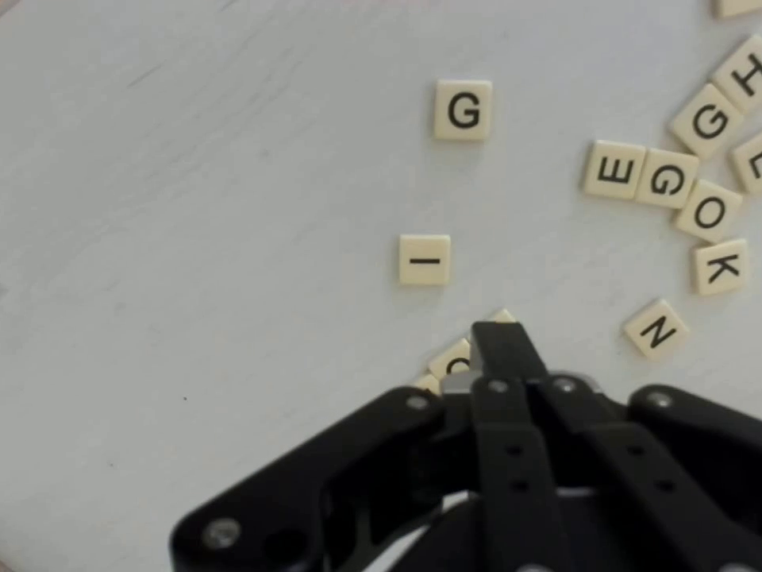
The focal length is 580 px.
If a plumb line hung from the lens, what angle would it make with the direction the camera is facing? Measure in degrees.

19

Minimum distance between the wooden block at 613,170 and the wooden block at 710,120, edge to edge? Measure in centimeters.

1

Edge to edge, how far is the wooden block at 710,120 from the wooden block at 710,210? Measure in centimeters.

1

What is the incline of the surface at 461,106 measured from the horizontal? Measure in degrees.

3

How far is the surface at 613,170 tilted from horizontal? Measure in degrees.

1

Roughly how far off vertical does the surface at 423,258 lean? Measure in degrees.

88

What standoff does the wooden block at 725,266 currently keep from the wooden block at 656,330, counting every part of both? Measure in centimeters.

1

